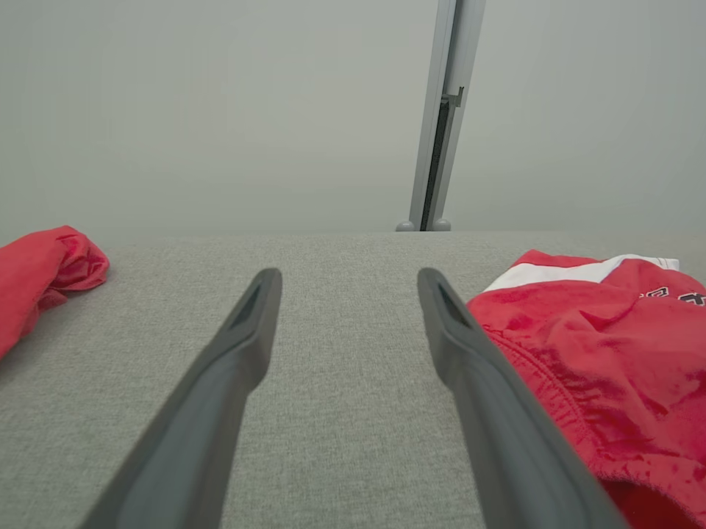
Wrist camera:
pixel (43, 72) distance from viewpoint (metres): 0.517
range to pixel (434, 312) (metres): 0.090
camera range to pixel (560, 82) (metres): 0.639
pixel (194, 20) depth (metres): 0.517
